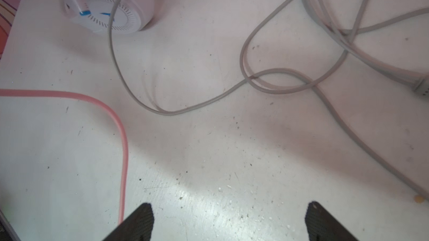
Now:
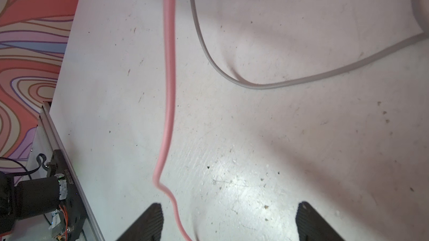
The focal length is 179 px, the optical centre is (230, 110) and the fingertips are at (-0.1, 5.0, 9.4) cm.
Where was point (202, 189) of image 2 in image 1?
[136, 198]
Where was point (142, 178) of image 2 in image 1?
[85, 204]
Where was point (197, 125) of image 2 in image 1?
[130, 147]
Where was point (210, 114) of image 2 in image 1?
[139, 138]
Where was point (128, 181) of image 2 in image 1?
[71, 210]
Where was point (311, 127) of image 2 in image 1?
[202, 137]
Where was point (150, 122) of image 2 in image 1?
[90, 151]
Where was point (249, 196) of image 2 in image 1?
[170, 194]
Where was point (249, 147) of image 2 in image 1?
[168, 157]
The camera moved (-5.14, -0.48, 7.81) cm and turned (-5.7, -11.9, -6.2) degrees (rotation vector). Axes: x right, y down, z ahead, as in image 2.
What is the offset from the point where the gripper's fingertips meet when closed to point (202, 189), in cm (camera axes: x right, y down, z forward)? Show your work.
In image 1: (136, 198)
Lens distortion: small
Without the rotation = (136, 198) rotated by (5.7, 11.9, 6.2) degrees = (175, 163)
Shift in x = 175 − 202 = -27 px
Pixels from centre = 175 − 230 = -55 px
Depth = (focal length × move right − pixels from centre × move ahead) / shift = (179 × (-5.14) − (-55) × 7.81) / (-27) = (-920.06 − (-429.55)) / (-27) = -490.51 / (-27) = 18.2 cm
Right of the camera ≈ -2.8 cm
Down from the camera ≈ 7.5 cm
From the fingertips = (right, down, depth) − fingertips = (-2.8, 7.5, 18.2) − (-0.1, 5.0, 9.4) = (-2.7, 2.5, 8.8) cm
If I closed now, would that point be between the fingertips? no
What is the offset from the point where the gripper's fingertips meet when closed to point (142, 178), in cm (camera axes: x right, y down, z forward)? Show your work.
In image 1: (85, 204)
Lens distortion: small, but non-square pixels can throw off triangulation
Depth by eye ≈ 24.2 cm
Right of the camera ≈ -11.7 cm
Down from the camera ≈ 8.7 cm
From the fingertips = (right, down, depth) − fingertips = (-11.7, 8.7, 24.2) − (-0.1, 5.0, 9.4) = (-11.6, 3.7, 14.8) cm
If I closed now, would that point be between the fingertips? no
